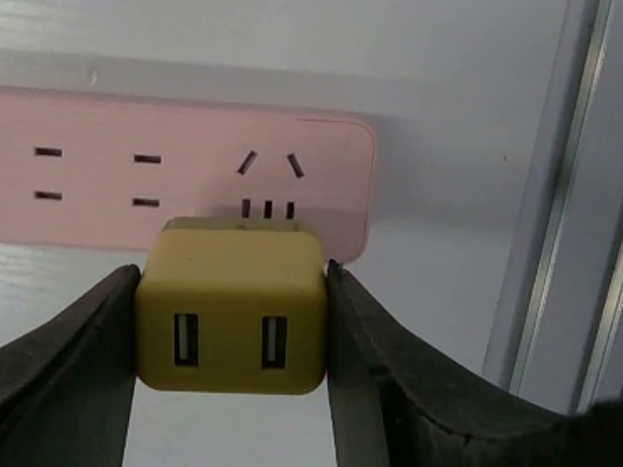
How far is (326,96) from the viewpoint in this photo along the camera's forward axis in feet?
0.681

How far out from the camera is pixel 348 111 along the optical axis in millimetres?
210

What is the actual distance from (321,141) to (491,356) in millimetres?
109

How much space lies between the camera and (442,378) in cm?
8.7

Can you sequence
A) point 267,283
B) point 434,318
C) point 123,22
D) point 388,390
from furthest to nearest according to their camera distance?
point 434,318 → point 123,22 → point 267,283 → point 388,390

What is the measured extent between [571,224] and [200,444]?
15.3 centimetres

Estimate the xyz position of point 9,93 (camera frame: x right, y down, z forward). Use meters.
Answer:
(-0.084, -0.039, 0.174)

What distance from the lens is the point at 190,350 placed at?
13.2 cm

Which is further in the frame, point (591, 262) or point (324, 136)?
point (591, 262)

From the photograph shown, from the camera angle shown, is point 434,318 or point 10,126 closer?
point 10,126

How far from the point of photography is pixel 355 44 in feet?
0.668

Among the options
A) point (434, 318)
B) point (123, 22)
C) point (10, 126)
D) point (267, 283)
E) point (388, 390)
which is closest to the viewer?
point (388, 390)

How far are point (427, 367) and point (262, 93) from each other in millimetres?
134

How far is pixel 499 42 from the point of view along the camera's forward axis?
208 mm

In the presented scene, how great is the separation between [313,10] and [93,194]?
8.6cm

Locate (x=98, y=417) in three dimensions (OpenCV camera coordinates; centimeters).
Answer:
(-3.5, 3.0, 10.7)

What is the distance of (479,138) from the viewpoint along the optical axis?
0.711 ft

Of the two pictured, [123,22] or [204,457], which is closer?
[123,22]

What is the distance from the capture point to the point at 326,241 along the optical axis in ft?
0.635

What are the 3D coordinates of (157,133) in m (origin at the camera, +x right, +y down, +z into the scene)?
(-0.043, -0.028, 0.179)

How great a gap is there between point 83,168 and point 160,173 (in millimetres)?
22

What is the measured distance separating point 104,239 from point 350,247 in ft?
0.234

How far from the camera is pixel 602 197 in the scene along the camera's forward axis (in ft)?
0.772
